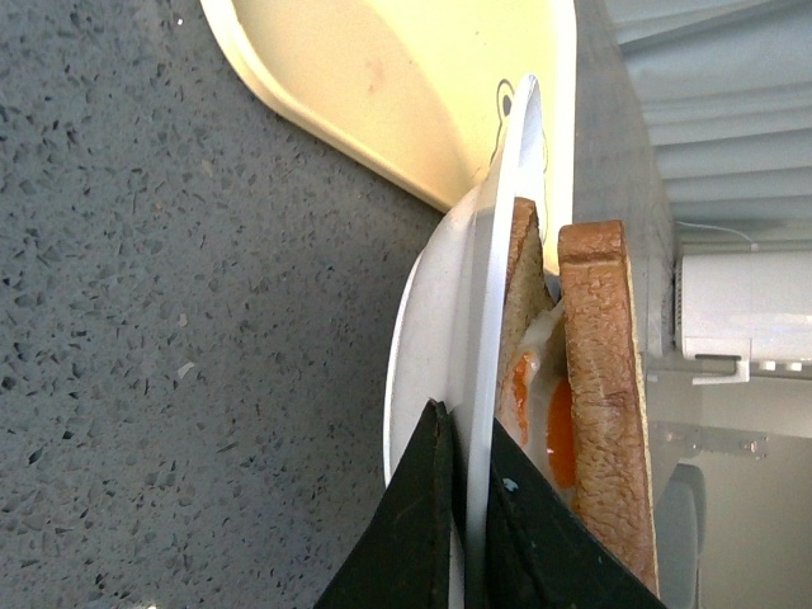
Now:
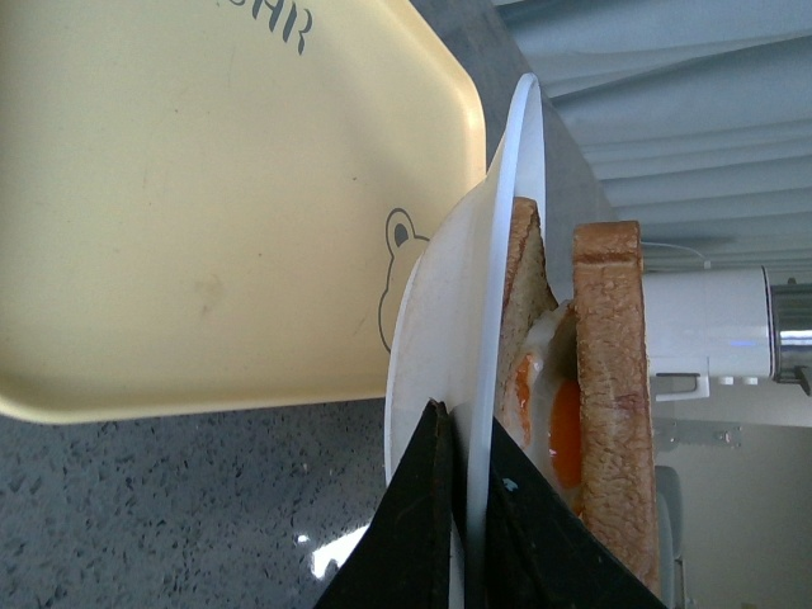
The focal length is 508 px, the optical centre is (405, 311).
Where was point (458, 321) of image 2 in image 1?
moved
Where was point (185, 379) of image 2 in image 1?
[358, 143]
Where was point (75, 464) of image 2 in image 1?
[278, 179]
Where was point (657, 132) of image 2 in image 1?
[725, 85]
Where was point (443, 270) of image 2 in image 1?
moved
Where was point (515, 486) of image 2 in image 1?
on the gripper
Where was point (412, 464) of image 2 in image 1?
on the gripper
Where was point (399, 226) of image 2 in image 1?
[506, 97]
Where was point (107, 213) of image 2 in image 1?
out of view
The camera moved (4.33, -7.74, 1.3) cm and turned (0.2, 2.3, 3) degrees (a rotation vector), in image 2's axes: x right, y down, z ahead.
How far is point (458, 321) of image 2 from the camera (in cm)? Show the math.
Match in image 1: it moved, so can't triangulate
Depth by eye ≈ 9.7 cm
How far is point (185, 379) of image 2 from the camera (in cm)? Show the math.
Match in image 1: (358, 143)
Lens distortion: small
With the camera's turn undone = (358, 143) rotated by (-0.2, -2.3, -3) degrees = (329, 147)
Shift in y = 147 − 379 = -232 px
Pixels from centre = 147 − 311 = -164 px
Depth = (focal length × move down − pixels from centre × move ahead) / shift = (508 × (-7.74) − (-164) × 1.3) / (-232) = (-3931.92 − (-213.2)) / (-232) = -3718.72 / (-232) = 16.0 cm
